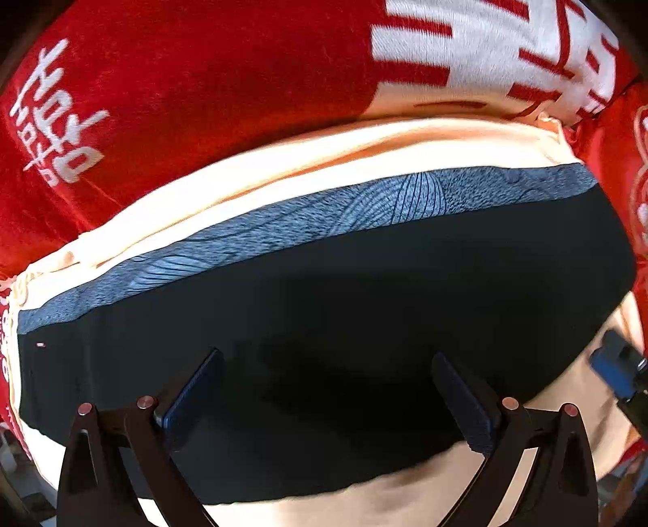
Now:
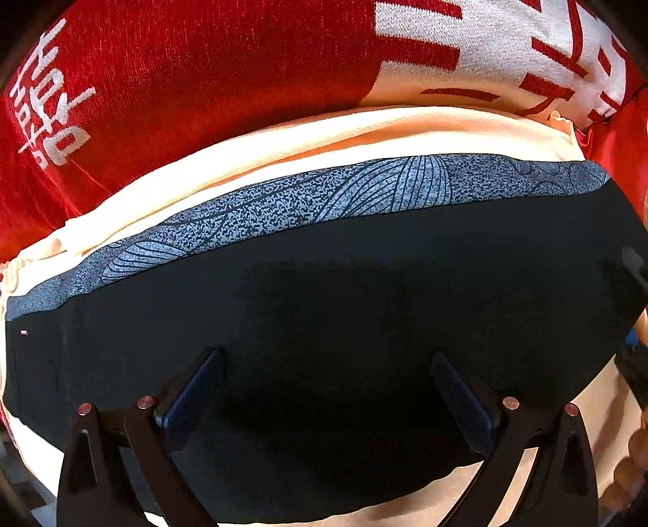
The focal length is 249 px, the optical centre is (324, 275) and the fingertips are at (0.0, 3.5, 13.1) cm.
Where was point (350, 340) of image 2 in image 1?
[354, 339]
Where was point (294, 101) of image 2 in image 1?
[298, 119]
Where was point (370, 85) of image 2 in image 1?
[368, 103]
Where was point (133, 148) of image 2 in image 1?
[147, 165]
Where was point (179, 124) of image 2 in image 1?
[193, 142]
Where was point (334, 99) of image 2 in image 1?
[335, 116]
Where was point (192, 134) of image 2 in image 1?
[206, 150]
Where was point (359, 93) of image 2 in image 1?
[358, 110]
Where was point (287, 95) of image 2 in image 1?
[292, 114]
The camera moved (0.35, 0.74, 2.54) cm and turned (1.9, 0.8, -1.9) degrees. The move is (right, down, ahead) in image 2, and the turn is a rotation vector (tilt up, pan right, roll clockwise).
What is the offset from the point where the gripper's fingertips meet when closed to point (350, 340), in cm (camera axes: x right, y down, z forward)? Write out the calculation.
Same point in image 1: (354, 339)
Lens distortion: small
Without the rotation = (354, 339) rotated by (-1.9, -0.8, 1.9) degrees = (348, 349)
Parallax in y = 349 - 340 = 9 px, too small to triangulate
Depth ≈ 12.1 cm
Right of the camera = (x - centre x) * depth / focal length = (350 - 324) * 12.1 / 249 = 1.3 cm
Down from the camera = (y - centre y) * depth / focal length = (340 - 275) * 12.1 / 249 = 3.2 cm
From the fingertips = (right, down, depth) - fingertips = (1.3, 3.2, 12.1) - (0.0, 3.5, 13.1) = (1.3, -0.3, -1.0) cm
Is that point where the fingertips would close? yes
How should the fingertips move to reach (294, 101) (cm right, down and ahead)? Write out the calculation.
Same point in image 1: (298, 119)
Lens distortion: too large to triangulate
Depth ≈ 14.6 cm
Right of the camera ≈ -2.2 cm
Down from the camera ≈ -12.5 cm
From the fingertips = (right, down, depth) - fingertips = (-2.2, -12.5, 14.6) - (0.0, 3.5, 13.1) = (-2.2, -16.0, 1.5) cm
Is that point where the fingertips would close? no
